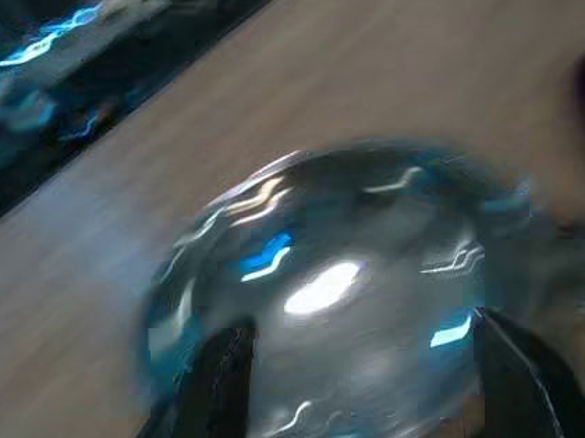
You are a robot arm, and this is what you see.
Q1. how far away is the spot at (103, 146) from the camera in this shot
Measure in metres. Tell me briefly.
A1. The camera is separated from the spot at (103, 146) by 0.63 m.

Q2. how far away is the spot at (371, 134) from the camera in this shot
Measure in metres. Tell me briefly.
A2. The camera is separated from the spot at (371, 134) by 0.42 m.

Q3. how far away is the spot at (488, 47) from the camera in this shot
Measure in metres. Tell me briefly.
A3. The camera is separated from the spot at (488, 47) by 0.44 m.

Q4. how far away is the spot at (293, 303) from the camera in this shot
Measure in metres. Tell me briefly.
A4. The camera is separated from the spot at (293, 303) by 0.26 m.

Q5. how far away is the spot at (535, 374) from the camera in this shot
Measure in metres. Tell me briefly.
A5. The camera is separated from the spot at (535, 374) by 0.08 m.

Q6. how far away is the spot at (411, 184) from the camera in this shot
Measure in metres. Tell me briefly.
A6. The camera is separated from the spot at (411, 184) by 0.26 m.

